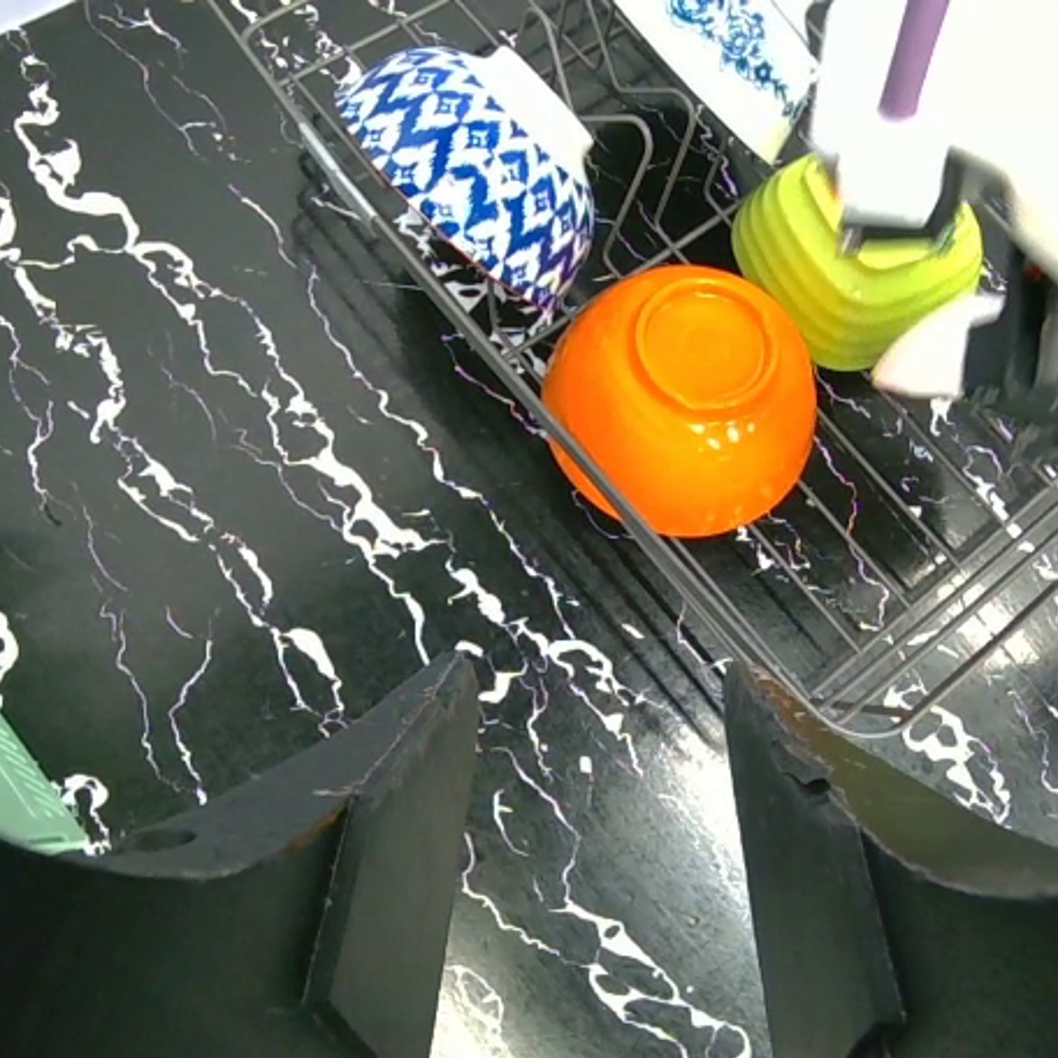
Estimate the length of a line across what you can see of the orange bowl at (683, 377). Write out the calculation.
True span ≈ 10.8 cm
Opposite edges: (607, 291), (784, 498)
Apparent span = √((784 - 607)² + (498 - 291)²) = 272 px
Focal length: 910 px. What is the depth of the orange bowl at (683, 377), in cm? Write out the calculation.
Depth = focal length · true span / apparent span = 910 · 10.8 / 272 = 36.1 cm
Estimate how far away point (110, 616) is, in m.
0.368
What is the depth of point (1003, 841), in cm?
7.8
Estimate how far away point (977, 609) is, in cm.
40.5
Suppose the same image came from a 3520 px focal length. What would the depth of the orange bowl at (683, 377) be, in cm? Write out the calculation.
Depth = focal length · true span / apparent span = 3520 · 10.8 / 272 = 139.8 cm
